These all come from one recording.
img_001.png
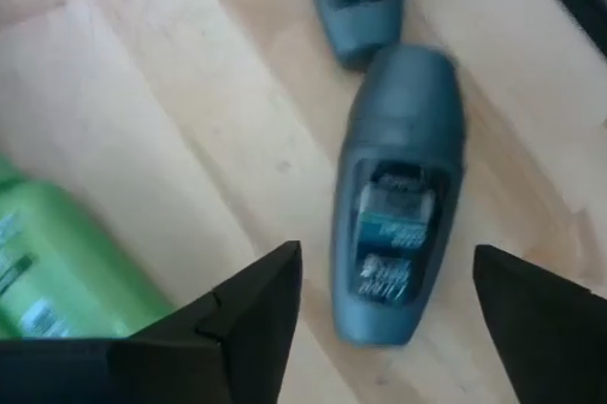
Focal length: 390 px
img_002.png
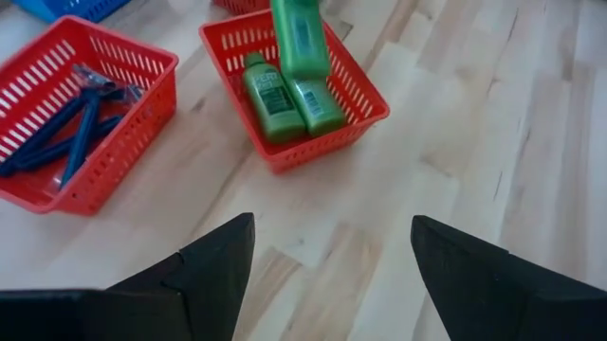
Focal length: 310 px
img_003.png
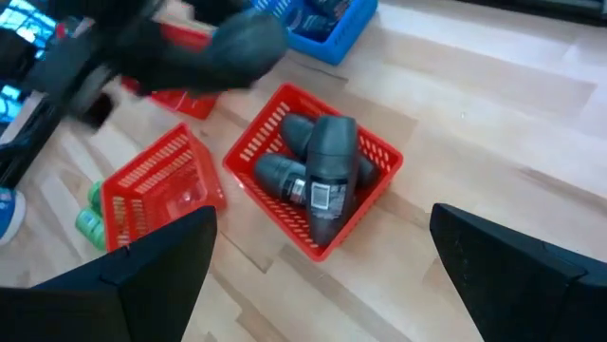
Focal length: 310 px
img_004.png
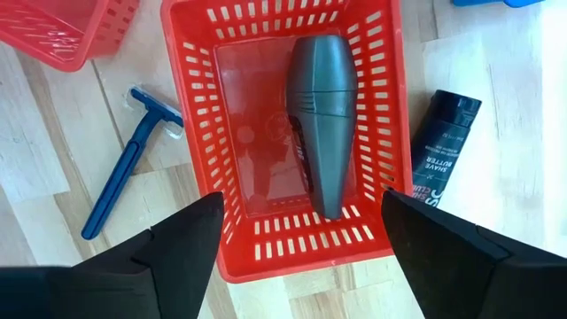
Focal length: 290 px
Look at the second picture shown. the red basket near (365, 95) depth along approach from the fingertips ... 192 mm
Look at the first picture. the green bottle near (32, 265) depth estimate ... 131 mm
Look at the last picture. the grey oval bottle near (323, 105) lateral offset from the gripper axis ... 12 mm right
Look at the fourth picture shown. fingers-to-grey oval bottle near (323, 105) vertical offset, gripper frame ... 28 mm up
